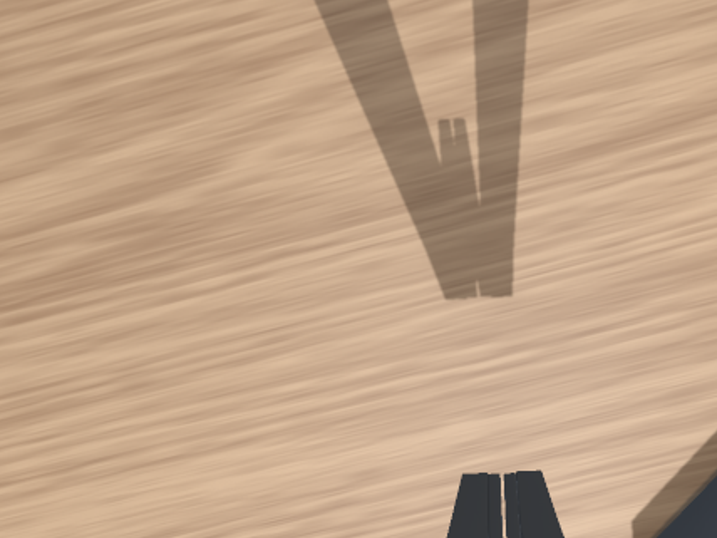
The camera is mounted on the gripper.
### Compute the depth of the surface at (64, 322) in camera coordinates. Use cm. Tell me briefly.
18.1 cm from the camera.

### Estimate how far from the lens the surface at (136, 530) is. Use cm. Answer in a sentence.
The surface at (136, 530) sits about 20.0 cm away.

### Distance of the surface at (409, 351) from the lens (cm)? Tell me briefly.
Around 16.7 cm.

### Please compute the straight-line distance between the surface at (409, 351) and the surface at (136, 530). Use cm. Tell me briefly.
Around 9.7 cm, point to point.

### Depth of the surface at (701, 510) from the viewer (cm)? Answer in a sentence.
It's about 16.0 cm away.

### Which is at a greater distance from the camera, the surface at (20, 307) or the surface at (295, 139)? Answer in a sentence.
It would be the surface at (20, 307).

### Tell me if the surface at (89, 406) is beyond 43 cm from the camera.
No.

